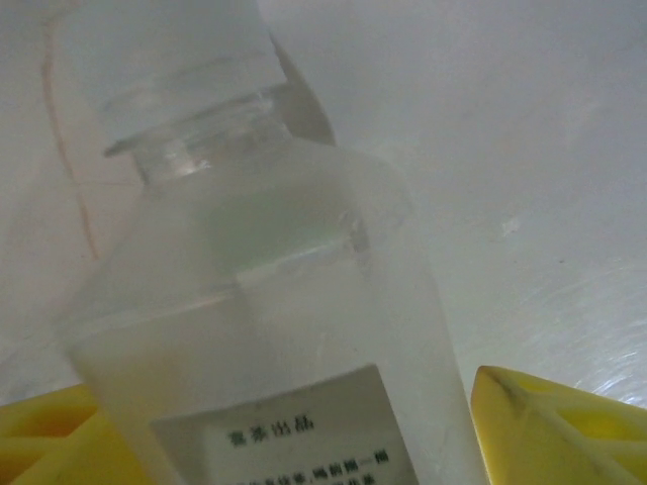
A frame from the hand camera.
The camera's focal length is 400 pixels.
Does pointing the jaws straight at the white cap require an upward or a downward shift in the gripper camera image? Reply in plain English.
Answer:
I'd say up.
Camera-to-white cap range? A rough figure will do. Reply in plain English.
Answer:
Maybe 4 in.
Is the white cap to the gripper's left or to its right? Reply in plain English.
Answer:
Hmm, left.
